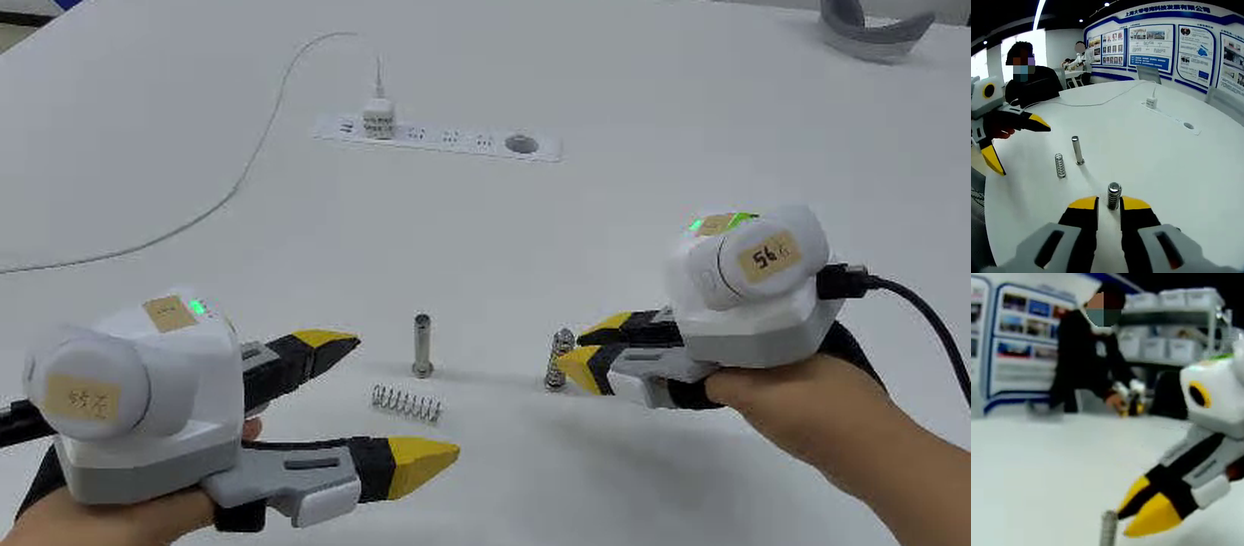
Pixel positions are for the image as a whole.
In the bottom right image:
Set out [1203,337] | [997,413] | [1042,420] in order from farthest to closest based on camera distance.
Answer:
[1203,337], [997,413], [1042,420]

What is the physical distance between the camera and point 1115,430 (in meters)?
1.05

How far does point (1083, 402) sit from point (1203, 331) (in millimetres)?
2542

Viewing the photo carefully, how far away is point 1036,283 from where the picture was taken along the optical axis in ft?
8.18

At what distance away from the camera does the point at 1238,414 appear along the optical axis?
0.650 ft

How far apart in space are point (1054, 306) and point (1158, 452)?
2449 mm

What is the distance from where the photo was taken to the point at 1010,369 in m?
2.42

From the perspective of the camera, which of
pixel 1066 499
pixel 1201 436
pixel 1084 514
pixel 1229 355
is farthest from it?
pixel 1066 499

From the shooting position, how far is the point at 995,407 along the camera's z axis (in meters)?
2.33

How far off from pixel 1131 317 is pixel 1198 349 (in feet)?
2.84

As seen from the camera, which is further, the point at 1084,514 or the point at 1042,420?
the point at 1042,420

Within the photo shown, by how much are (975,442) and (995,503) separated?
0.38 meters

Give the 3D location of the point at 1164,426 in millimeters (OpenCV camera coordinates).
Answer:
(290, 79, 1336)

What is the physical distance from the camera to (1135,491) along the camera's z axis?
0.24m

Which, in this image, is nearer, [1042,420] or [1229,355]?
[1229,355]

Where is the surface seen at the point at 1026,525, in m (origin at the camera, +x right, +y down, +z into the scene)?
(-0.096, 0.135, 0.283)

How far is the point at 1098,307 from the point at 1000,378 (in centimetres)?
137.3

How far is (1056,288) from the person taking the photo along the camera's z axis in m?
2.70

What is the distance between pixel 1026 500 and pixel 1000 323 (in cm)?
229.9

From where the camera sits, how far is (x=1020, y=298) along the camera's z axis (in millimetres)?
2381

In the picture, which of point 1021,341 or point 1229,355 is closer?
point 1229,355

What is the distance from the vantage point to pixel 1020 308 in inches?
94.74

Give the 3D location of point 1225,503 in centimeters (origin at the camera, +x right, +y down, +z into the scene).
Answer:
(21.3, 15.5, 41.6)
